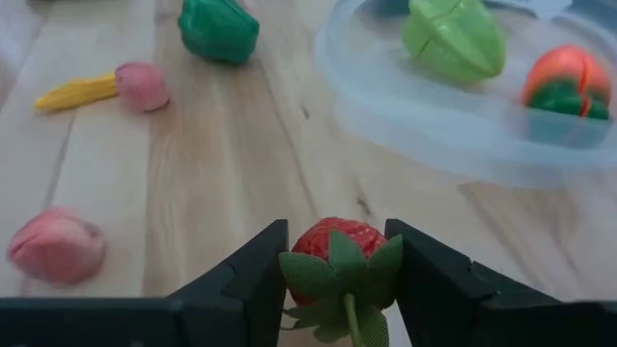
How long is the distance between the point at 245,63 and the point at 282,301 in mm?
197

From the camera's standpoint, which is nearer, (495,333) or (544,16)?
(495,333)

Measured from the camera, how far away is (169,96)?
21.4cm

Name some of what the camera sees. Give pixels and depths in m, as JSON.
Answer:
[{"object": "red strawberry", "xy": [333, 256], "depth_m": 0.086}, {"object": "tupperware", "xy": [457, 134], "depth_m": 0.141}]

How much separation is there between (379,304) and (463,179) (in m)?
0.11

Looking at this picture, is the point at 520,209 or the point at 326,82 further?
the point at 326,82

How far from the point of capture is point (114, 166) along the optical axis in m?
0.17

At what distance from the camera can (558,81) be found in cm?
17.7

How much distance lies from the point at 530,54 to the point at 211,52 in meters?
0.26

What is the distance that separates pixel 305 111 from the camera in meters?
0.21

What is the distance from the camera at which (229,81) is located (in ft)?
0.75

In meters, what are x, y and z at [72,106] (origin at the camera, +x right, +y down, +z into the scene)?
(-0.147, -0.042, 0.202)

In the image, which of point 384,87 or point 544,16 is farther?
point 544,16

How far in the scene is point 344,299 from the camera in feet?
0.28

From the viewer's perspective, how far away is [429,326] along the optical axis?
0.07 meters

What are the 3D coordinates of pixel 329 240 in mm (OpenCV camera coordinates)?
(6, 18, 90)

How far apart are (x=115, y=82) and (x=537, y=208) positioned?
24.3 centimetres

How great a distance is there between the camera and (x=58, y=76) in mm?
225
